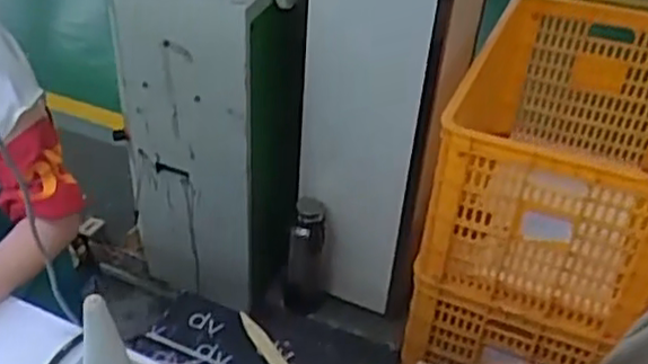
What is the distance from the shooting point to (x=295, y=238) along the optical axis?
1810mm

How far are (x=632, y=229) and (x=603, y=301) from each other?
0.639ft

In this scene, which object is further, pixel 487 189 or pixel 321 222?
pixel 321 222

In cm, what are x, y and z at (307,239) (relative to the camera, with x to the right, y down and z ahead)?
(-4.3, 13.7, 180.7)

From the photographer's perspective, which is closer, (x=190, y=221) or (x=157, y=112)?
(x=157, y=112)

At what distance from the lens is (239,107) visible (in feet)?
5.213

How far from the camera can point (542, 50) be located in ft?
5.996

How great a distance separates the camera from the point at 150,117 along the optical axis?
170.0 cm

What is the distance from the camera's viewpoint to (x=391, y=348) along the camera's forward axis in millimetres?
2002

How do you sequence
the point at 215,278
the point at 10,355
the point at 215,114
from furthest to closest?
the point at 215,278
the point at 215,114
the point at 10,355

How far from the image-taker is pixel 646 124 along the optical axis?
1926 millimetres

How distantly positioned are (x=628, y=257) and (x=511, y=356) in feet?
1.219

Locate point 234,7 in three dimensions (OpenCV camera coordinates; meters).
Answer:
(-0.170, -0.327, 1.418)

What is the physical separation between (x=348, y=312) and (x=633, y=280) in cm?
72.8

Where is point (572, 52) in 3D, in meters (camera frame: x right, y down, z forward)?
(0.542, -0.288, 1.831)

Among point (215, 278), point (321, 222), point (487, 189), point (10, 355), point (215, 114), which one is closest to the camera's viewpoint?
point (10, 355)

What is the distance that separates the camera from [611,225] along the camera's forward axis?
1.409 metres

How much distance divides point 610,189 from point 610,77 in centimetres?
59.0

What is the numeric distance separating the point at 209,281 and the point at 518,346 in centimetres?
77.8

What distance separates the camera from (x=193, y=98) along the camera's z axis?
1610mm

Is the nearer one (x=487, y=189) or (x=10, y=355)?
(x=10, y=355)

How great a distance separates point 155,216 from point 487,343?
2.744 feet

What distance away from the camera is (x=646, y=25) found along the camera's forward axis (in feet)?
5.754
